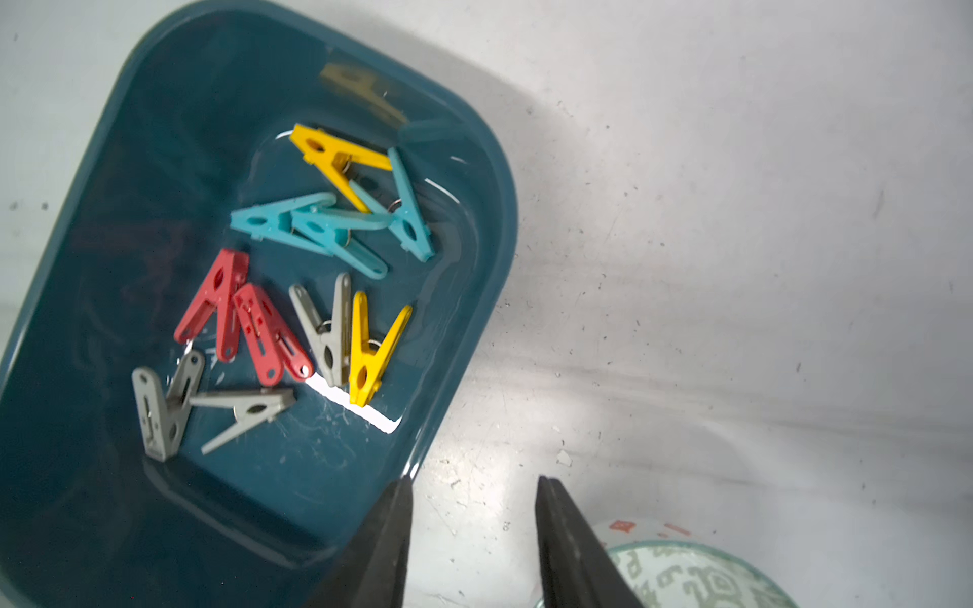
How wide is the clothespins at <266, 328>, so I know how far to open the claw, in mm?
about 22 mm

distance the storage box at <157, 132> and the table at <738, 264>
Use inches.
about 10.9 in

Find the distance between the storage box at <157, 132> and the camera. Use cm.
about 14.4 cm

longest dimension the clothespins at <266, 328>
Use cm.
about 4.6 cm

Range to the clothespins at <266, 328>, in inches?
about 7.1 in

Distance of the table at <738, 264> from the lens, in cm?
about 17.6 cm

